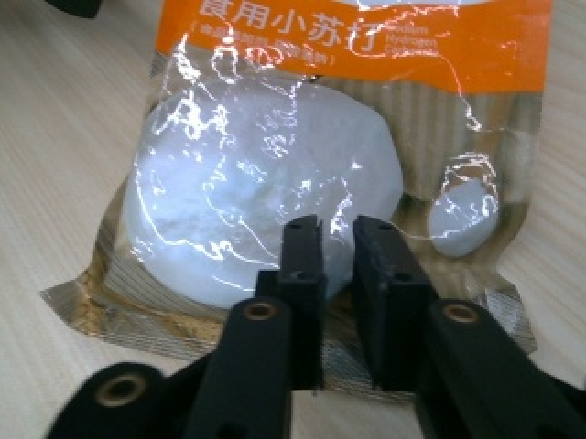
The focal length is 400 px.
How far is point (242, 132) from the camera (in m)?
0.135
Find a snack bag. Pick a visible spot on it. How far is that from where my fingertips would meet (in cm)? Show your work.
Where the fingertips would meet: at (327, 242), depth ≈ 11.2 cm
Snack bag: at (341, 110), depth ≈ 13.7 cm
Ahead = object depth - fingertip depth = 13.7 - 11.2 = 2.5 cm
Right of the fingertips ≈ 0.7 cm
Down from the fingertips ≈ -4.4 cm
Total distance = sqrt(ahead^2 + right^2 + down^2) = sqrt(2.5^2 + 0.7^2 + (-4.4)^2) = 5.1 cm
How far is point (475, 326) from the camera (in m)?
0.064
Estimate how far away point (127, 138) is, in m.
0.174
